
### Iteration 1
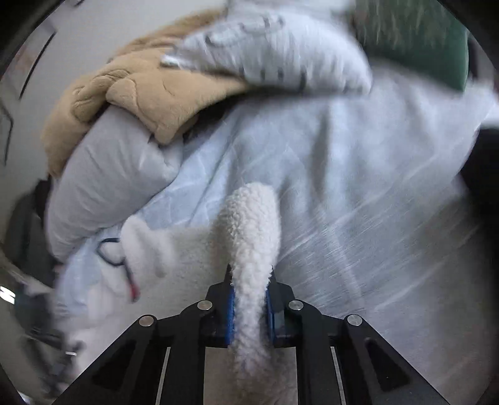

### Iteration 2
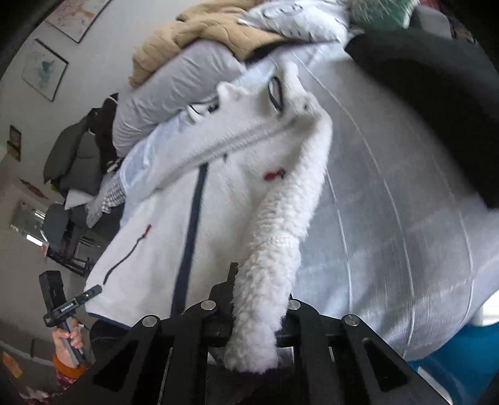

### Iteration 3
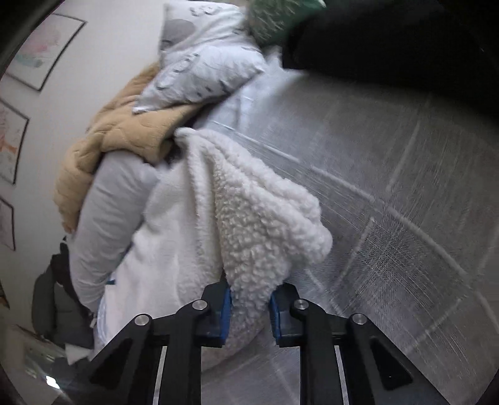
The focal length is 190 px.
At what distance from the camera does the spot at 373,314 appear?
3 in
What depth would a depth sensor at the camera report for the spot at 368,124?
4 in
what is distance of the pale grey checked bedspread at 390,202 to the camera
3 in
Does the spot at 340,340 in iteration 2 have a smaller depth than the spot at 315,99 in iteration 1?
yes
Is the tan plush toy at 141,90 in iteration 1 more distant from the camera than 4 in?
yes
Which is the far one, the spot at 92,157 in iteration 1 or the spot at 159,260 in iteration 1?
the spot at 92,157 in iteration 1
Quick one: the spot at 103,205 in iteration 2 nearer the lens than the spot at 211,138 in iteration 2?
no
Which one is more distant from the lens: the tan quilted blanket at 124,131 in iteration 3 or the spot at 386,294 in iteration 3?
the tan quilted blanket at 124,131 in iteration 3
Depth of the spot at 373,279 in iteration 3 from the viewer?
4 in
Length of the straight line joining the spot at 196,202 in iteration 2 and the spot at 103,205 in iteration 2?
40 in
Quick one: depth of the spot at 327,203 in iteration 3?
5 in
